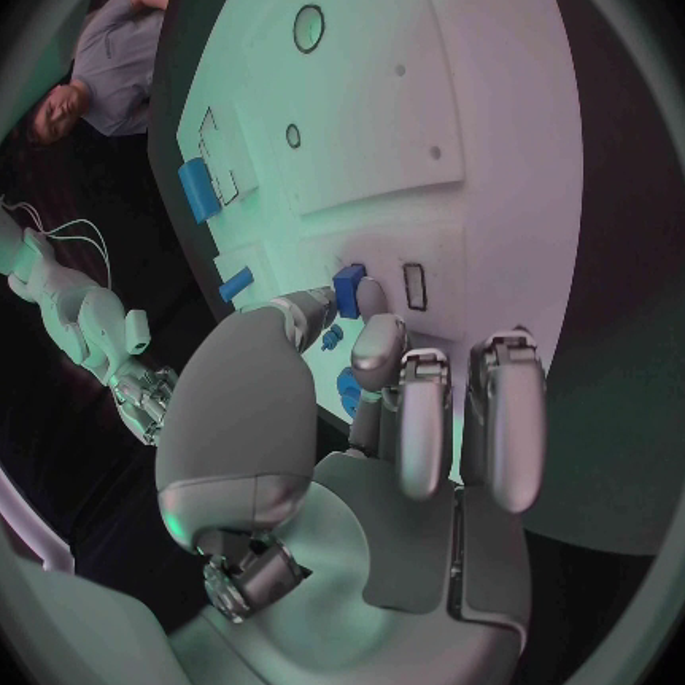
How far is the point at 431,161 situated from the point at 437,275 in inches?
1.75

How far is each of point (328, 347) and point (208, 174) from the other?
0.637ft

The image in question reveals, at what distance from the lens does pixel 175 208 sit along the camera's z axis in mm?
346

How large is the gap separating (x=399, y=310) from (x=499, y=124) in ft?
0.311

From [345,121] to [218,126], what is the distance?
0.112 m

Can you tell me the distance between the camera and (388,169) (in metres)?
0.085

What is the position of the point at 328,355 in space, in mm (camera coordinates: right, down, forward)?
(-15, 11, 235)

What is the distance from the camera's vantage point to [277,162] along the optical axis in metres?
0.121

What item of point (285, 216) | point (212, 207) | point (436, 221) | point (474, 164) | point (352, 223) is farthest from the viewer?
point (212, 207)

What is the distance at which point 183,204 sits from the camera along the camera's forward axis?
304 millimetres

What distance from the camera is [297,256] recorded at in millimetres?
169

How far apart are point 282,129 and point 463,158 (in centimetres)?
10.4

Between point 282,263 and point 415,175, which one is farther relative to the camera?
point 282,263

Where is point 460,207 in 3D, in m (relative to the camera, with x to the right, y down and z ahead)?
(0.053, -0.048, 0.081)

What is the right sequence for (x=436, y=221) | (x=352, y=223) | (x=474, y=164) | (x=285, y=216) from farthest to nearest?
(x=285, y=216), (x=352, y=223), (x=436, y=221), (x=474, y=164)

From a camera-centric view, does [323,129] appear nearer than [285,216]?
Yes

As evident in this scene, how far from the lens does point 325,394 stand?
0.309 m

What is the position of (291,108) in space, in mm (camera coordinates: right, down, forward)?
(-29, -106, 93)

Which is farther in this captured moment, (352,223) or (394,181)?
(352,223)

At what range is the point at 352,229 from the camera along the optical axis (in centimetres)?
12.3

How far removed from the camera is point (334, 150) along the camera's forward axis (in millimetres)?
95

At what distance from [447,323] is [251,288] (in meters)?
0.213

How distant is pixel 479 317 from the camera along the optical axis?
0.102 m
